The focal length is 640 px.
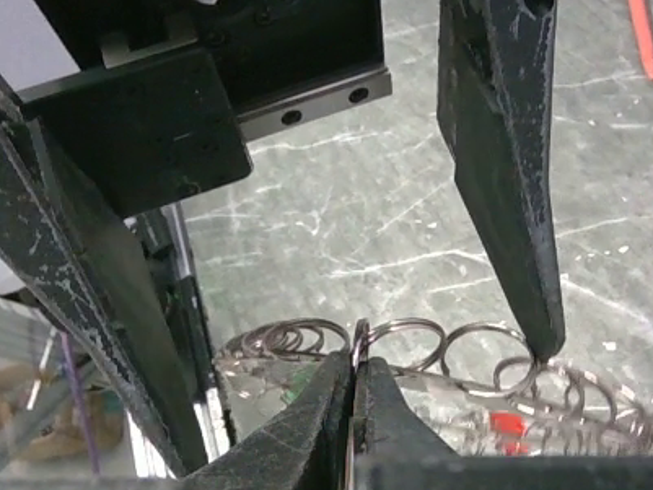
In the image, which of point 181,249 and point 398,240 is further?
point 181,249

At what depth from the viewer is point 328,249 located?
1.773 ft

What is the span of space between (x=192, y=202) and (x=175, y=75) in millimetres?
497

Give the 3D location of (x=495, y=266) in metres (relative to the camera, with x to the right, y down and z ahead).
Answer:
(0.044, 0.006, 0.163)

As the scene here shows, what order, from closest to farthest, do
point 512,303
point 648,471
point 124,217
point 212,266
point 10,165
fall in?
point 648,471 → point 10,165 → point 512,303 → point 124,217 → point 212,266

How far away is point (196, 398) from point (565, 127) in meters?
0.37

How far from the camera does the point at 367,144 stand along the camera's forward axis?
0.57 meters

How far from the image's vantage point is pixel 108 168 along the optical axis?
6.44 inches

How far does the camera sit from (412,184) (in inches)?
20.79

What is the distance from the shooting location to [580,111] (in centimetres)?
48.7

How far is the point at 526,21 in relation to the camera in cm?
12.5

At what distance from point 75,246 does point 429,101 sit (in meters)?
0.47

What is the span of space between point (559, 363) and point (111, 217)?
1.096 ft

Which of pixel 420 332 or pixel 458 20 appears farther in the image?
pixel 420 332

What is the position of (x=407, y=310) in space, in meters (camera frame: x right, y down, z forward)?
(0.062, 0.050, 0.483)

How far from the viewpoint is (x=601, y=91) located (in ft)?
1.59

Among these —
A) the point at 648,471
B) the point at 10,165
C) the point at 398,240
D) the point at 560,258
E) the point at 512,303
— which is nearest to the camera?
the point at 648,471

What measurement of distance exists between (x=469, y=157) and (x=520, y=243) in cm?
2.9

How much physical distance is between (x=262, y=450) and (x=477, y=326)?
0.38 metres

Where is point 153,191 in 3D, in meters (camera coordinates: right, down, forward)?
(-0.045, -0.014, 0.175)

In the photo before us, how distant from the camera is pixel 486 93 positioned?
135mm

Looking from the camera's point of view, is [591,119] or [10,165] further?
[591,119]

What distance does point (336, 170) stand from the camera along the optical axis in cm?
57.1
